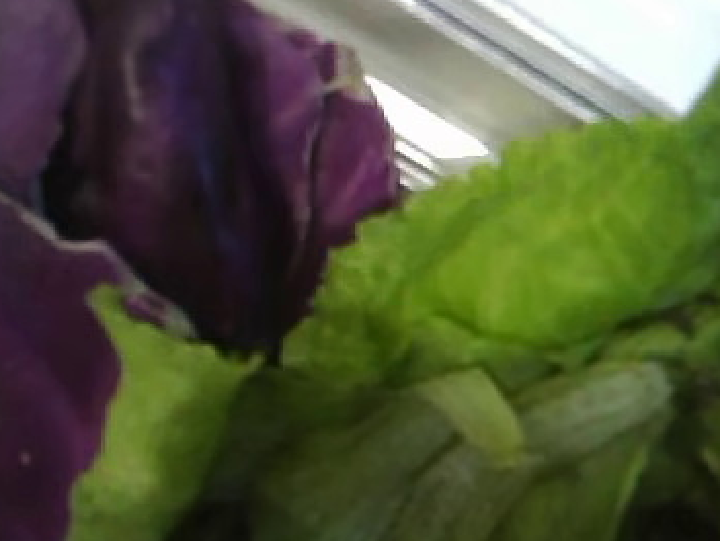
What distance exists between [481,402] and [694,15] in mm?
77

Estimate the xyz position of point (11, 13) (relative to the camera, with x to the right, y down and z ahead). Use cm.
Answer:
(-4.0, -3.0, 12.3)

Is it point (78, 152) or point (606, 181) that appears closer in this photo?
point (606, 181)

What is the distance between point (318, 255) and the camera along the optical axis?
0.438ft

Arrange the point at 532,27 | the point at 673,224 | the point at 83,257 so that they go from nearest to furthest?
the point at 673,224
the point at 83,257
the point at 532,27

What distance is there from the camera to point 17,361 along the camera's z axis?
4.71 inches

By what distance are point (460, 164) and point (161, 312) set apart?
54 mm

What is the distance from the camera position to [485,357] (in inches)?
4.22

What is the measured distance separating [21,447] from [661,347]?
2.97 inches

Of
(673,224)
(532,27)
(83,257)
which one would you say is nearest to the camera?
(673,224)

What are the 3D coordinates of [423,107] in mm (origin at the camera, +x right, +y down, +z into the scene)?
(10, -24, 151)

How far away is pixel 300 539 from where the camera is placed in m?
0.13

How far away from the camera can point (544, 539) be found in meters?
0.11

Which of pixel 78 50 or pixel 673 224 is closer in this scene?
pixel 673 224

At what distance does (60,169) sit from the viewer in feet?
0.40

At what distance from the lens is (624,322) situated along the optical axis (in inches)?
4.03

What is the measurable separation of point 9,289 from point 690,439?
0.08 metres

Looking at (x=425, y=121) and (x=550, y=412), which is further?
(x=425, y=121)

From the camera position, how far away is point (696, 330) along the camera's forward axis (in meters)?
0.10

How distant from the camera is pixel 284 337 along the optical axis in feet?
0.42

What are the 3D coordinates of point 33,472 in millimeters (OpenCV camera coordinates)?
(-39, 24, 124)
